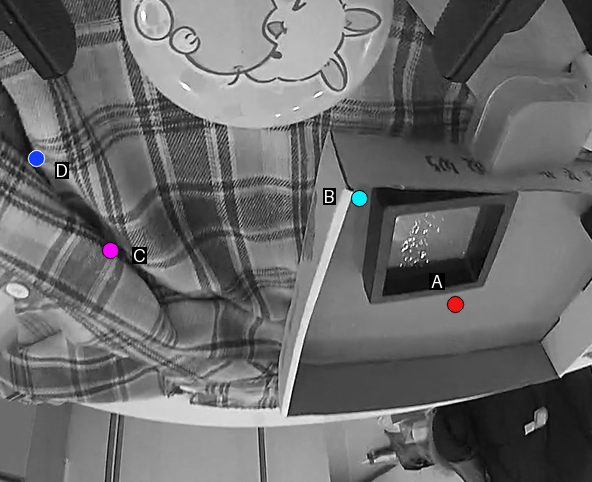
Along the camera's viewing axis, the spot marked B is 19.8 centimeters out.
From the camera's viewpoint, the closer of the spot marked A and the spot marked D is the spot marked D.
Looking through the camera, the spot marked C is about 18.5 centimeters away.
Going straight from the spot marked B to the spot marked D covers 14.4 centimeters.
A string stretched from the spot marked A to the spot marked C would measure 21.0 centimeters.
